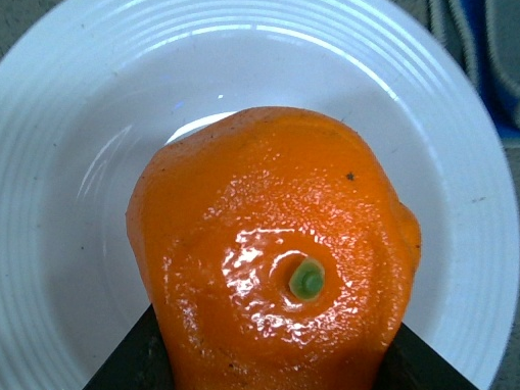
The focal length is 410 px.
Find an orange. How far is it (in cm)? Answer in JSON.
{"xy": [273, 235], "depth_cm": 7.5}
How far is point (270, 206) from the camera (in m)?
0.076
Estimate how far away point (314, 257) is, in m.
0.075
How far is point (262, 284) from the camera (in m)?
0.075
